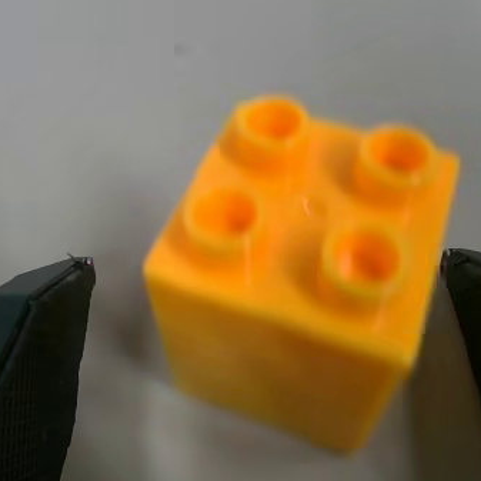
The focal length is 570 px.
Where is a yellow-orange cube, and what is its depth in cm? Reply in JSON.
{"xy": [306, 271], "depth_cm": 6.8}
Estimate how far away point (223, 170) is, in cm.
7.7
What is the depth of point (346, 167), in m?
0.077
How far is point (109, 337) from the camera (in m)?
0.098
